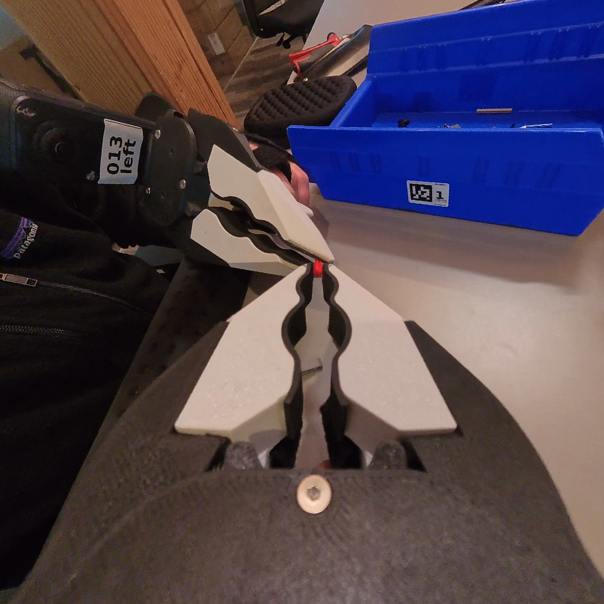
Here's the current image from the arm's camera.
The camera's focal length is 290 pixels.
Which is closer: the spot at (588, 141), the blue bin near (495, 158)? The spot at (588, 141).
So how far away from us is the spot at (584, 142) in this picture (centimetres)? 17.2 centimetres.
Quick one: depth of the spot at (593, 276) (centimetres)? 21.8 centimetres.
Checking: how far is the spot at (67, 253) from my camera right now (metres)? 0.304 metres.
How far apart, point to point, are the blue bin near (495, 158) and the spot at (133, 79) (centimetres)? 56.9 centimetres.
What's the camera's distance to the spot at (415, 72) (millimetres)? 359 millimetres.
